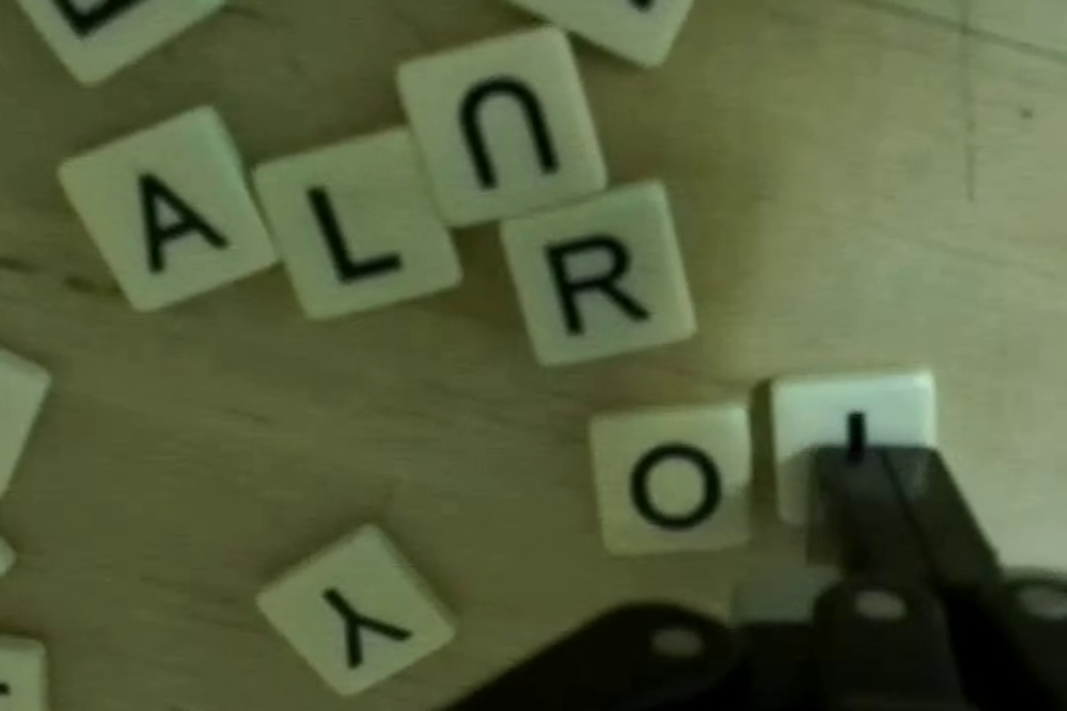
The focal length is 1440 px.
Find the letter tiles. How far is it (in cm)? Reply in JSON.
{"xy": [360, 226], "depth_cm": 15.9}
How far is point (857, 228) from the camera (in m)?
0.16
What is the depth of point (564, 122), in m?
0.15
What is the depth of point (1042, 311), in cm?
16.5
